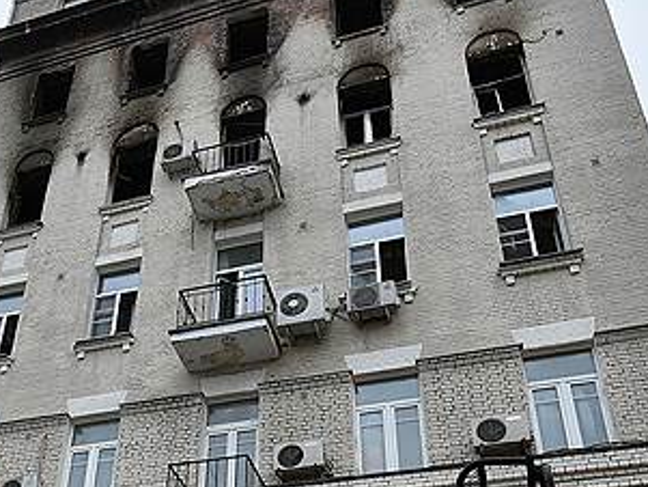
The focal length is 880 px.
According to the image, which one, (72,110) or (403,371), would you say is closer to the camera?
(403,371)

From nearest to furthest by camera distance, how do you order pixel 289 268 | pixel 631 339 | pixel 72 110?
pixel 631 339, pixel 289 268, pixel 72 110

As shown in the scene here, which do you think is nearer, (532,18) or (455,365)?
(455,365)

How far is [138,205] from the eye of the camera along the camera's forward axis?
56.7 feet

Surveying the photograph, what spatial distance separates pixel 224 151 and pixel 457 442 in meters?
7.48

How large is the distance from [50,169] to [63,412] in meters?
6.95

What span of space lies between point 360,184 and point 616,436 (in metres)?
6.45

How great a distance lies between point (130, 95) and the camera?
1997cm

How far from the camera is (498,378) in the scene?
1287 centimetres

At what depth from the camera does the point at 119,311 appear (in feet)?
51.6

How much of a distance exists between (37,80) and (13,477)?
11.2 m

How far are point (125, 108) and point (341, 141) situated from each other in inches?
215

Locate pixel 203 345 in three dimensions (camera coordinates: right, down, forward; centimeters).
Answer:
(-196, 162, 1369)

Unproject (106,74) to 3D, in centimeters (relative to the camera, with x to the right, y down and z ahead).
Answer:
(-520, -394, 2068)

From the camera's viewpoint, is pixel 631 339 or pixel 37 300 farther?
pixel 37 300

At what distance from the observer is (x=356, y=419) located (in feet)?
42.7

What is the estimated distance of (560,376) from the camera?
42.3 ft

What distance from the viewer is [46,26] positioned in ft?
72.2

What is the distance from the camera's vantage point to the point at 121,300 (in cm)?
1597

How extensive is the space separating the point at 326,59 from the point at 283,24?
1.84 meters

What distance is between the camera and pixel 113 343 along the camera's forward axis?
1492cm

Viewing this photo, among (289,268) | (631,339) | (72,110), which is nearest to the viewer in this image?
(631,339)

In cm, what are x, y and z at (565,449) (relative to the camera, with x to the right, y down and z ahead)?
(307, 272, 1186)
